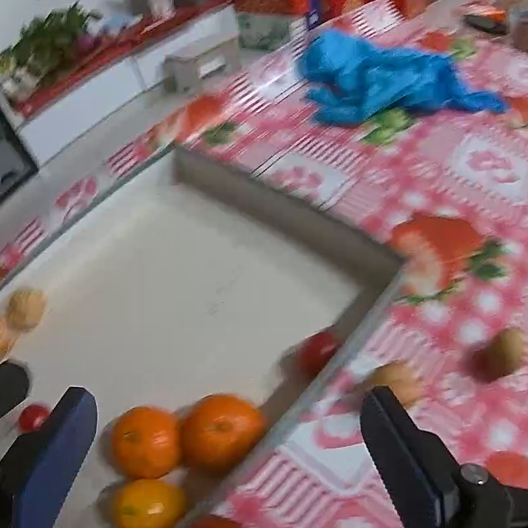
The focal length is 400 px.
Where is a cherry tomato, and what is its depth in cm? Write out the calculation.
Position in the image: (318, 349)
Edges: (301, 369), (332, 332)
Size in the image = √((332 − 301)² + (369 − 332)²) = 48 px
True size ≈ 2.5 cm
Depth = focal length × true size ÷ size in the image = 400 × 2.5 ÷ 48 = 20.8 cm
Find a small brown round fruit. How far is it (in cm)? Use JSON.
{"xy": [397, 376], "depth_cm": 17.7}
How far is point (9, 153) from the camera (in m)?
1.276
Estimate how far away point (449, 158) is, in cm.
28.5
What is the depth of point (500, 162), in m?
0.272
